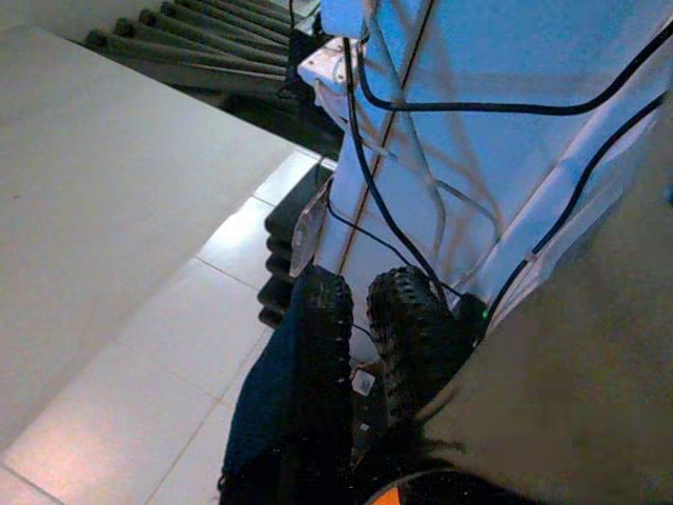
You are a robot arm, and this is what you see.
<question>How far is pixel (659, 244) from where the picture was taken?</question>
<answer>Looks like 6.7 cm.</answer>
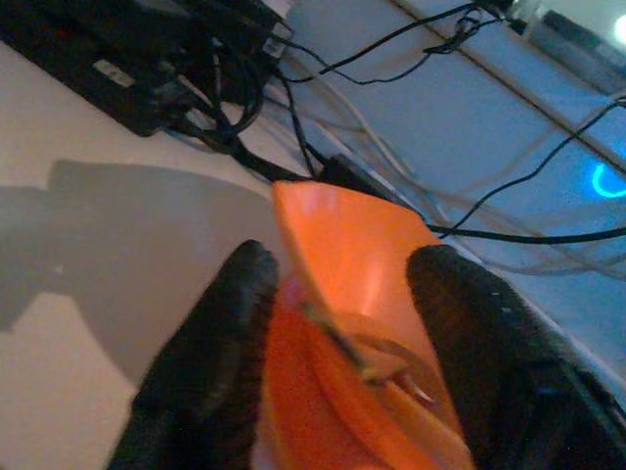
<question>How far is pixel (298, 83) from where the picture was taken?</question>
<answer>Looks like 49.1 cm.</answer>
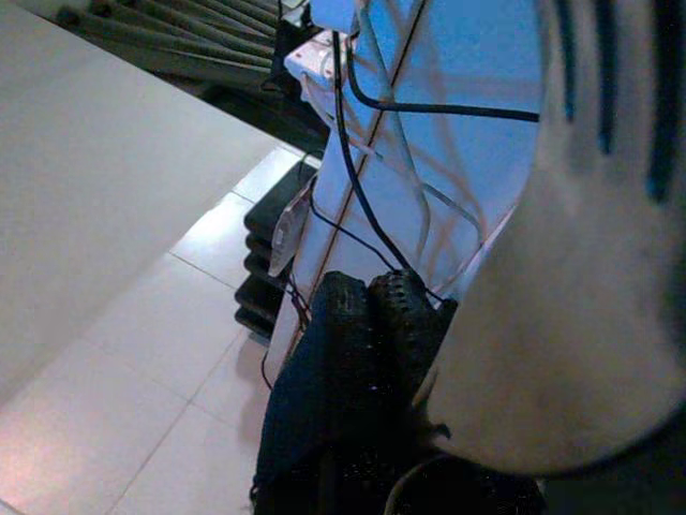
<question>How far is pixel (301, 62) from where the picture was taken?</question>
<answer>Looks like 41.3 cm.</answer>
